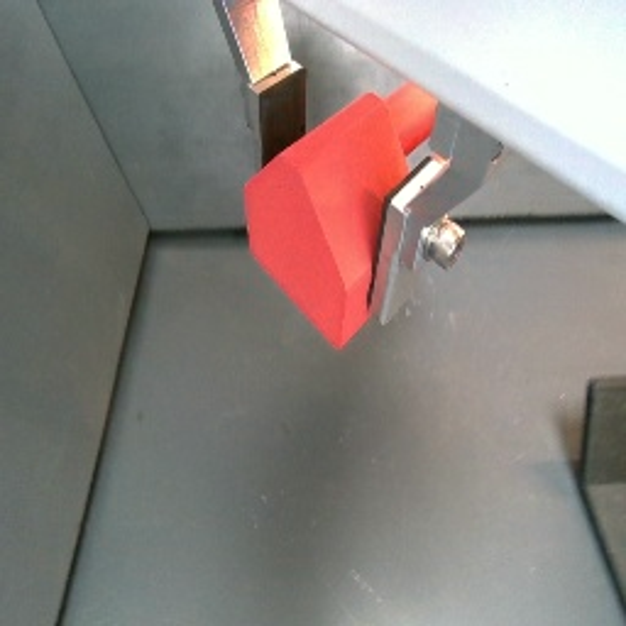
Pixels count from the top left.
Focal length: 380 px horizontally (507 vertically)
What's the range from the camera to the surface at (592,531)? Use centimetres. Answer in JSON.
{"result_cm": 18.6}
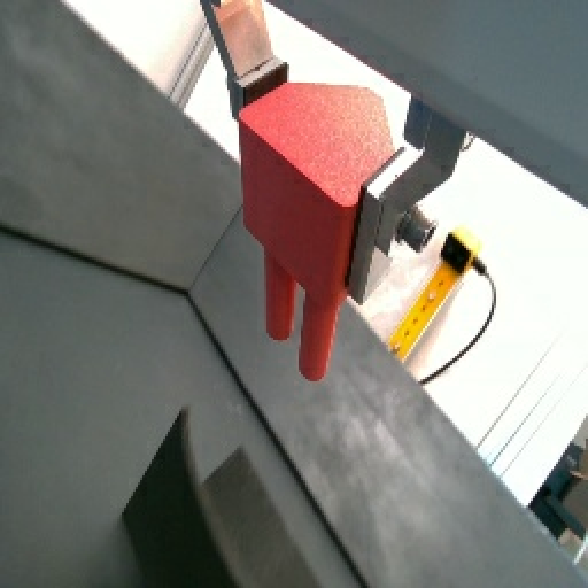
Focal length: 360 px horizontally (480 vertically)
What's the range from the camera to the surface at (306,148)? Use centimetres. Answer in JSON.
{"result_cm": 12.0}
